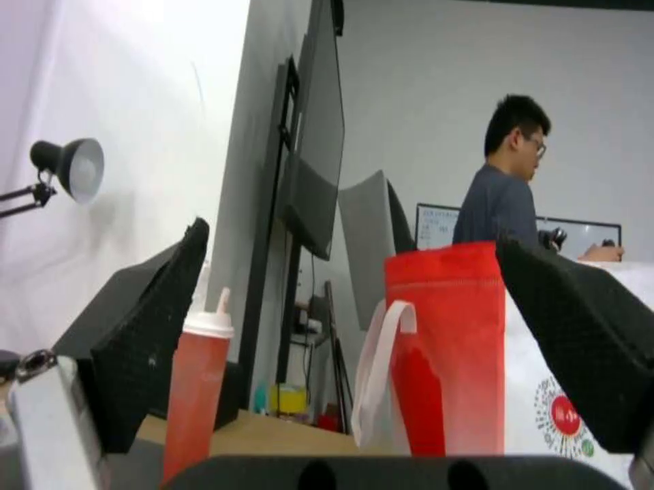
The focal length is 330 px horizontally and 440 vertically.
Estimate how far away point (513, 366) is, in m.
0.301
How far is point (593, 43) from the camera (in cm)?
268.0
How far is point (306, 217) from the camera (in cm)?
98.6
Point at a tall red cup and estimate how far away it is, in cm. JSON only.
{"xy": [201, 354], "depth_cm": 46.5}
